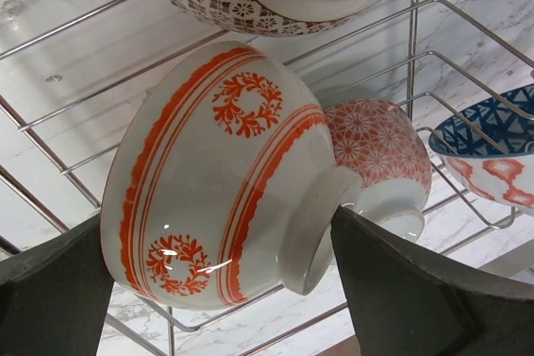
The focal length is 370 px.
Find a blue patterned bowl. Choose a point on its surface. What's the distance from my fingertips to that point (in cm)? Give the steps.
Where the fingertips would meet: pixel (225, 216), depth ≈ 14.9 cm
Blue patterned bowl: pixel (499, 176), depth ≈ 20.3 cm
Forward = object depth - fingertip depth = 20.3 - 14.9 = 5.4 cm
Right of the fingertips ≈ 15.2 cm
Down from the fingertips ≈ -1.5 cm
Distance = √(forward² + right² + down²) = √(5.4² + 15.2² + (-1.5)²) = 16.2 cm
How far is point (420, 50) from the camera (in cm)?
24.0
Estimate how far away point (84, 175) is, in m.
0.211
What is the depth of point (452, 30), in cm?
23.8
